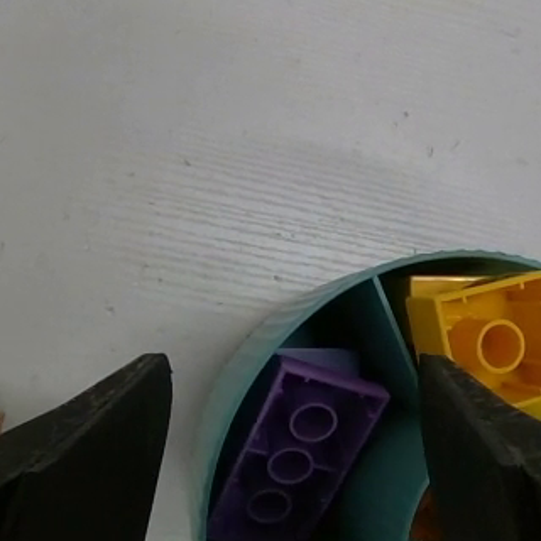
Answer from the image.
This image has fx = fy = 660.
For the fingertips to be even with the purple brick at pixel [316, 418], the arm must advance 6 millimetres.
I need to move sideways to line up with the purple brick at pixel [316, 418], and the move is 6 millimetres to the right.
